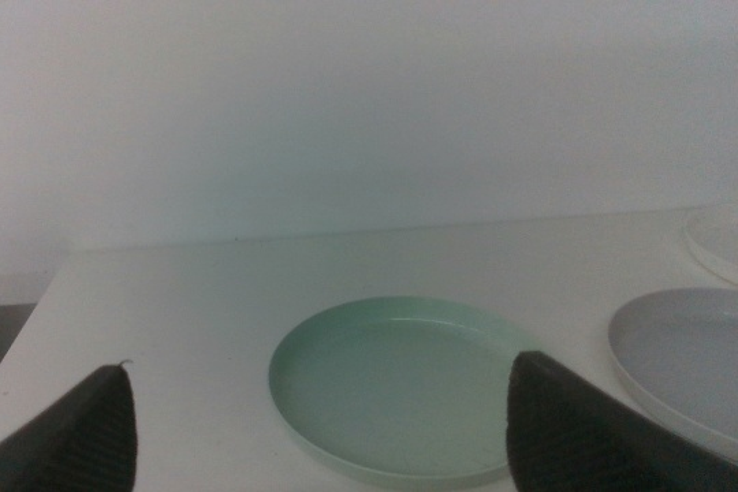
Prompt: gripper pushed 21in where it points... still short of the green bowl near [403, 387]? True or false?
Response: False

Prompt: Determine if the green bowl near [403, 387] is positioned left of the end effector. True or false?
Response: False

Prompt: Is the grey bowl near [684, 358] still farther away than 7.2in along the line the tool tip is pointing? True or false?
Response: True

Prompt: which way to nudge the arm for the grey bowl near [684, 358], left or right
Response: right

